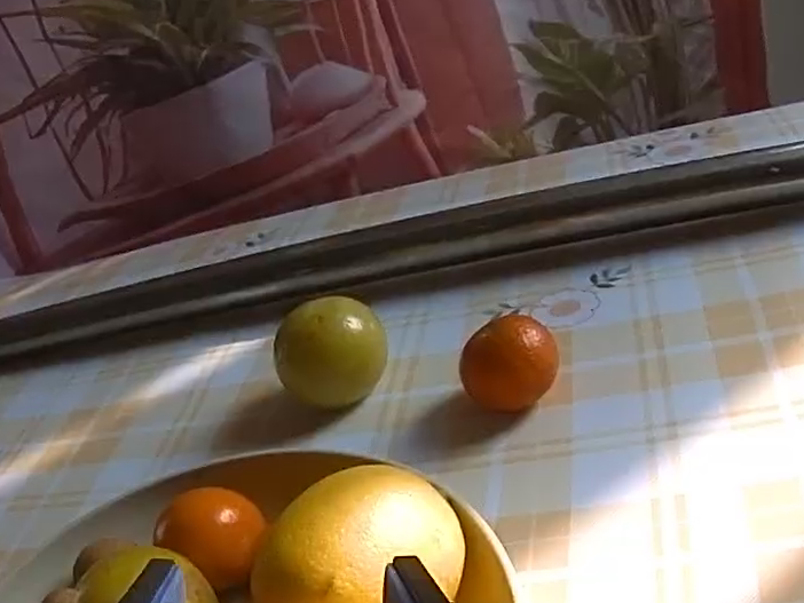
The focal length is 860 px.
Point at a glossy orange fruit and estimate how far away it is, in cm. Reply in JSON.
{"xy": [507, 357], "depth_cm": 30.1}
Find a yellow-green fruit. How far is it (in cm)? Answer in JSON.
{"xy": [317, 579], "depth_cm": 20.9}
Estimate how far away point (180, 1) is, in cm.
71.3
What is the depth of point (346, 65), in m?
0.787
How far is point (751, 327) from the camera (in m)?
0.295
